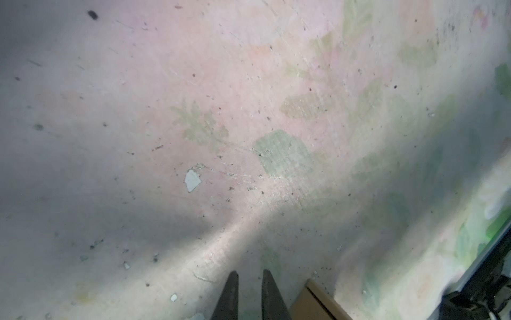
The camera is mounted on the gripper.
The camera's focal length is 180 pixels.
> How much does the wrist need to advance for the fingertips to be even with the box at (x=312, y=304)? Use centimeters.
1.9
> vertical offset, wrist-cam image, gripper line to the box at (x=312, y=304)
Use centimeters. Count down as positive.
5.7
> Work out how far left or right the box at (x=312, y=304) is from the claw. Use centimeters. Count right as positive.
5.0
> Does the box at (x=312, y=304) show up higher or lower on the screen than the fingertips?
lower
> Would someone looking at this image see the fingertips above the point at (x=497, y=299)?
yes
